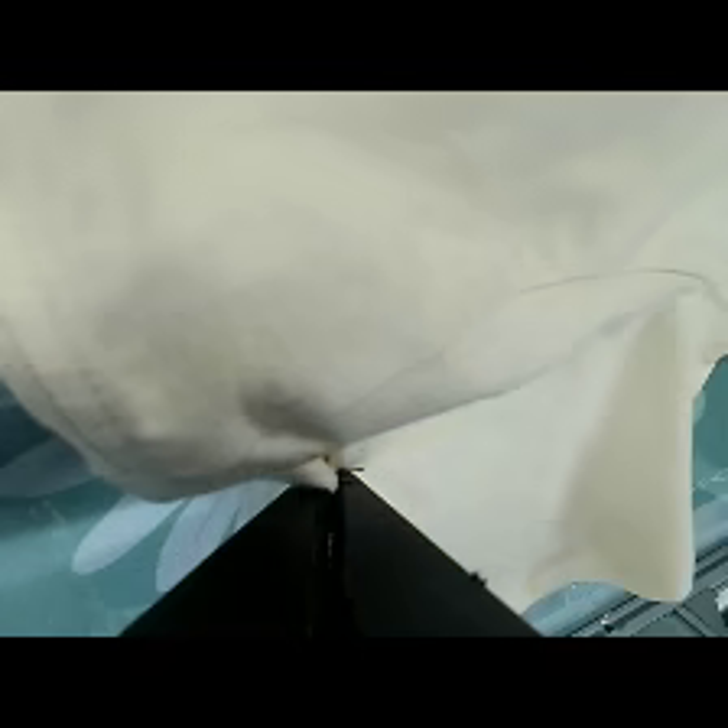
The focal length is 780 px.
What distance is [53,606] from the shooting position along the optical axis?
152mm

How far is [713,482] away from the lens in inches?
12.52

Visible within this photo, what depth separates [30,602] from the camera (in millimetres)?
148
